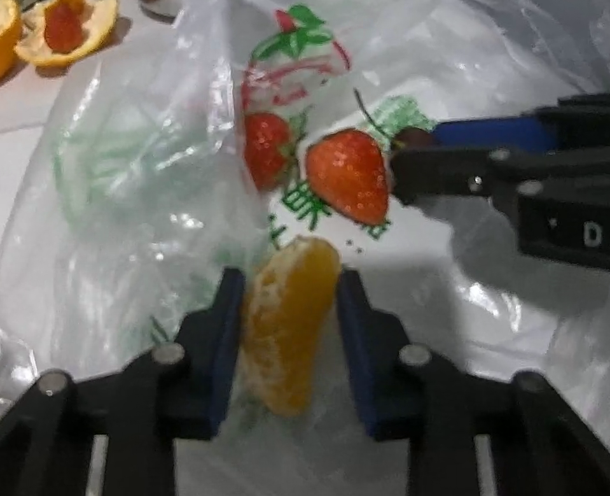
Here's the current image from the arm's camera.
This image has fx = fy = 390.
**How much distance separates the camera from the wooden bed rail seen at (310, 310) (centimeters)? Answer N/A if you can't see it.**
N/A

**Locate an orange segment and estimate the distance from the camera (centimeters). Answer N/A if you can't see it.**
(292, 328), 10.6 cm

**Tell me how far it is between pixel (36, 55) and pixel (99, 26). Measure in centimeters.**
5.3

